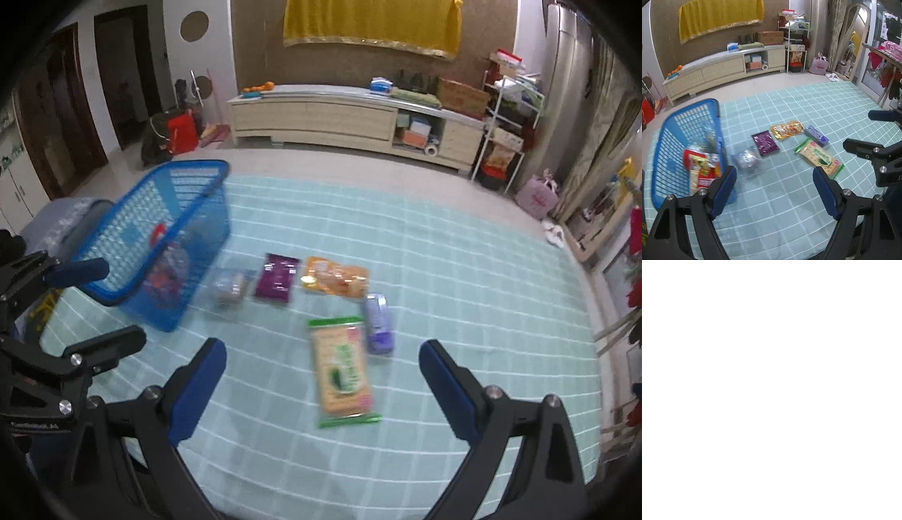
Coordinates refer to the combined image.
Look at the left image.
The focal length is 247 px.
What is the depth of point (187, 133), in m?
1.51
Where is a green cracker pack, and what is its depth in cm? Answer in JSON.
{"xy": [343, 370], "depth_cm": 25.9}
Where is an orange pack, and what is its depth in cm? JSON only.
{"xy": [335, 278], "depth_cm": 34.0}
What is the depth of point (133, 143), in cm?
206.0
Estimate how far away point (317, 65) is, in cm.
129.8
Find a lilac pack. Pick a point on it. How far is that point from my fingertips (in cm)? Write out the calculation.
Where the fingertips would meet: at (325, 339), depth ≈ 12.9 cm
Lilac pack: at (377, 324), depth ≈ 28.8 cm
Forward = object depth - fingertip depth = 28.8 - 12.9 = 15.9 cm
Right of the fingertips ≈ 6.5 cm
Down from the fingertips ≈ 2.8 cm
Distance = sqrt(forward^2 + right^2 + down^2) = sqrt(15.9^2 + 6.5^2 + 2.8^2) = 17.4 cm
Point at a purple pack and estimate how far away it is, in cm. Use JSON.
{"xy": [276, 276], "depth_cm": 34.3}
